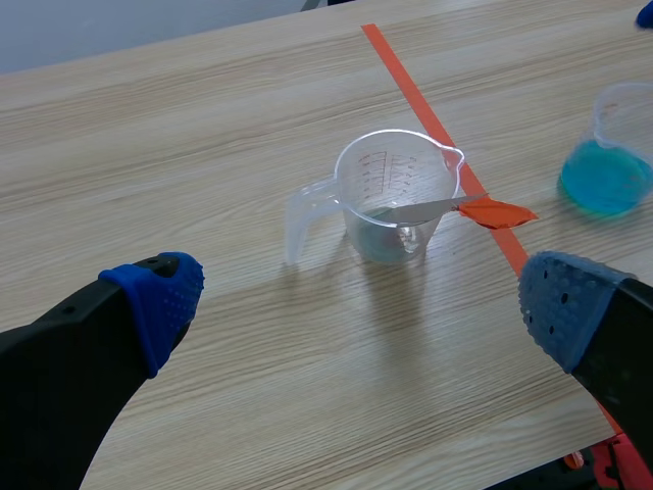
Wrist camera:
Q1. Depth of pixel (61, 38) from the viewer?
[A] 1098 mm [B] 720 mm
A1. [B] 720 mm

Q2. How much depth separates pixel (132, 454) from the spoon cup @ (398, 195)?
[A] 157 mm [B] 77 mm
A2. [B] 77 mm

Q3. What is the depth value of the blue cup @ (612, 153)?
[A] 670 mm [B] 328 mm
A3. [B] 328 mm

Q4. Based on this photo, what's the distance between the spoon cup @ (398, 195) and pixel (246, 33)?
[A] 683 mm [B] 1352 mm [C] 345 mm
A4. [C] 345 mm

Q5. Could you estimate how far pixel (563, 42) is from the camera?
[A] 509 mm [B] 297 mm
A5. [A] 509 mm

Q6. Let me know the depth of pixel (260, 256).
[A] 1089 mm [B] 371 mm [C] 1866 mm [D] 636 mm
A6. [B] 371 mm

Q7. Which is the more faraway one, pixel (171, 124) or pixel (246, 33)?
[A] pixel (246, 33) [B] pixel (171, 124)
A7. [A] pixel (246, 33)

